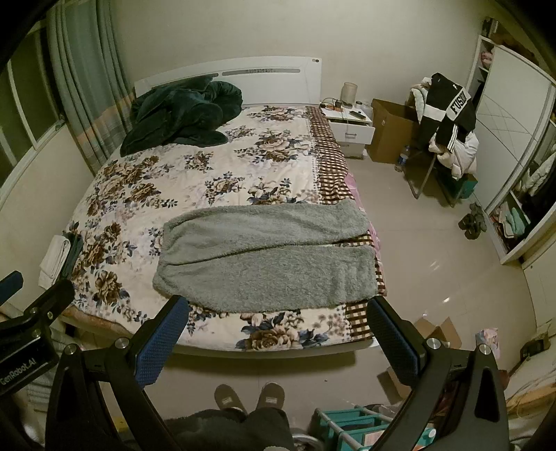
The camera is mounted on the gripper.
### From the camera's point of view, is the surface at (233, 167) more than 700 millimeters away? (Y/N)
Y

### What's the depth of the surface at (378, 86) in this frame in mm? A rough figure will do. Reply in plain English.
The surface at (378, 86) has a depth from the camera of 1659 millimeters.

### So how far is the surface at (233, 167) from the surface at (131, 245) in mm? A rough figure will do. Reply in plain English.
The segment joining the surface at (233, 167) and the surface at (131, 245) has a length of 690 millimeters.

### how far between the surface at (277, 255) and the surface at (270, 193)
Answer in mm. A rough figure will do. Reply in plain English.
A string stretched from the surface at (277, 255) to the surface at (270, 193) would measure 348 millimeters.

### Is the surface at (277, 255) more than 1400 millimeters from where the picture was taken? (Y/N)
N

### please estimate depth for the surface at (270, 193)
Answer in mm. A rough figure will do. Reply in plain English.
Relative to the camera, the surface at (270, 193) sits at a depth of 1033 millimeters.

